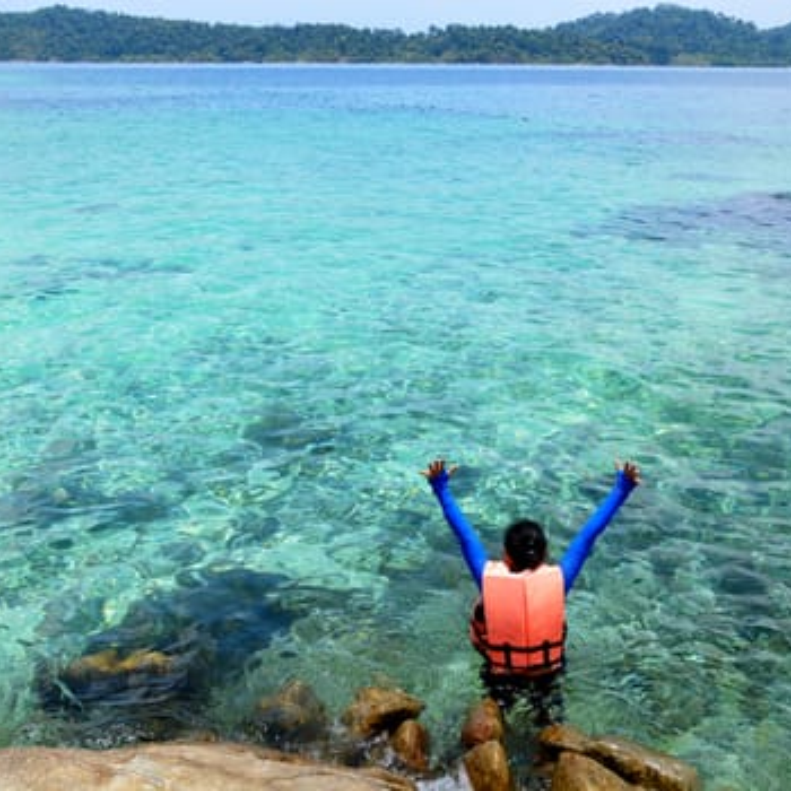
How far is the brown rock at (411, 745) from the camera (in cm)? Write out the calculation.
Edge pixels: (411, 718), (411, 772)
Actual span: about 34.8 cm
Apparent span = 772 - 718 = 54 px
Focal length: about 890 px
Distance from the camera = focal length * actual span / apparent span = 890 * 34.8 / 54 = 573.6 cm
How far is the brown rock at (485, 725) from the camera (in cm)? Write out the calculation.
Edge pixels: (482, 698), (482, 743)
Actual span: about 29.0 cm
Apparent span = 743 - 698 = 45 px
Distance from the camera = focal length * actual span / apparent span = 890 * 29.0 / 45 = 573.6 cm
